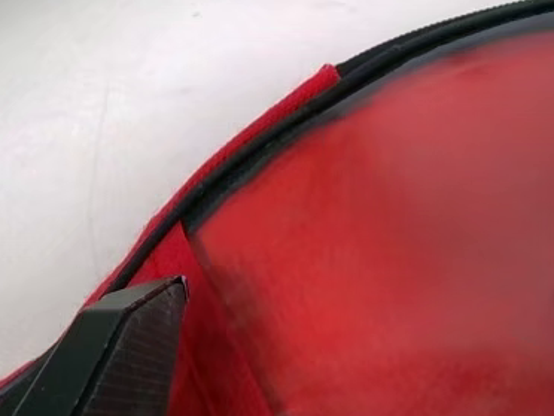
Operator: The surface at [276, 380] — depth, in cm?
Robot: 9.6 cm
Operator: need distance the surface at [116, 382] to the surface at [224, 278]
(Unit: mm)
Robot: 40 mm
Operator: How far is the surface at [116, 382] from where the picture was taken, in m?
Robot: 0.070 m
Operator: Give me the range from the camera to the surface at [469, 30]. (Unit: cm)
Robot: 13.2 cm
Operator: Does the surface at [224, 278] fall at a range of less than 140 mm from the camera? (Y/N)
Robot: Y
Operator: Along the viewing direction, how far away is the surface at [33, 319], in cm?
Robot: 12.0 cm
